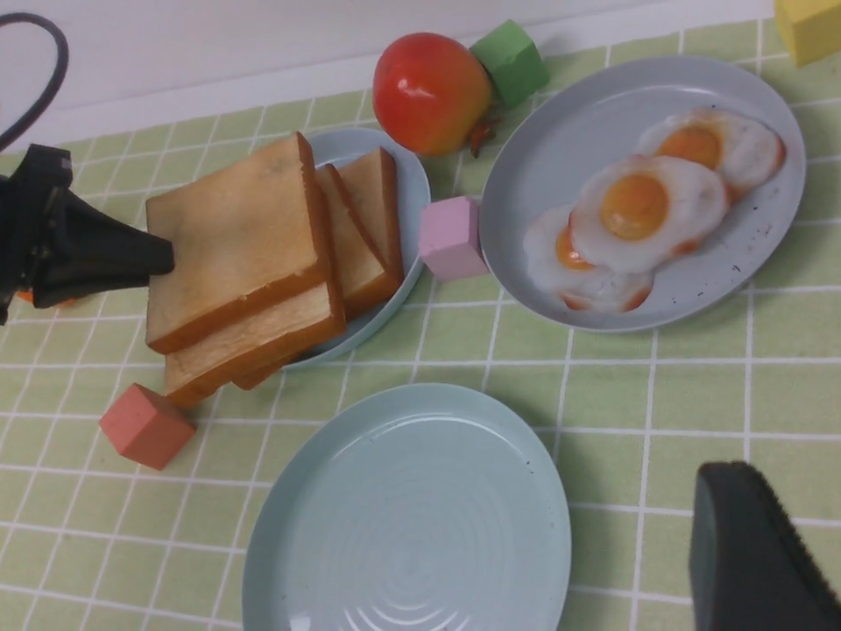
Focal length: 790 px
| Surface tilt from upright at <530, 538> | 83 deg |
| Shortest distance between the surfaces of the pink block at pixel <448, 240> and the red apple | 0.045 meters |
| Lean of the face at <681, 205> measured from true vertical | 80 deg |
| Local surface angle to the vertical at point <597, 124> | 86 deg |
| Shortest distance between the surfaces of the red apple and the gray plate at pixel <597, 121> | 0.020 meters |
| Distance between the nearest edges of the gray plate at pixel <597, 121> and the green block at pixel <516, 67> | 0.034 meters |
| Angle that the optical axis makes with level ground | 50 deg |
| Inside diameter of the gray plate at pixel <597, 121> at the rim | 0.172 meters |
